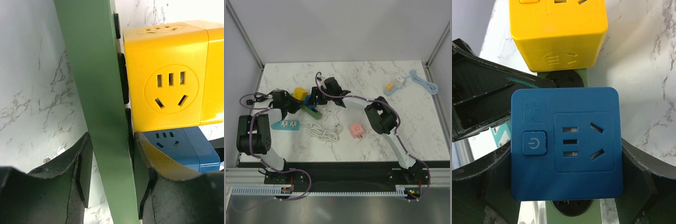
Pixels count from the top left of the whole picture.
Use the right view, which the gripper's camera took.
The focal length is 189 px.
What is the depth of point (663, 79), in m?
0.144
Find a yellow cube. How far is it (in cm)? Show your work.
Location: (556, 31)
Edges: (510, 32), (606, 32)
Size in pixels = 606 − 510 = 96 px
Physical size ≈ 5.9 cm
Depth = focal length × physical size / size in pixels = 189 × 5.9 / 96 = 11.6 cm
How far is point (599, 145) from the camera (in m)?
0.099
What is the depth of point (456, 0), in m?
0.386
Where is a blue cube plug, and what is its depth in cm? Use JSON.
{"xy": [566, 137], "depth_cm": 9.9}
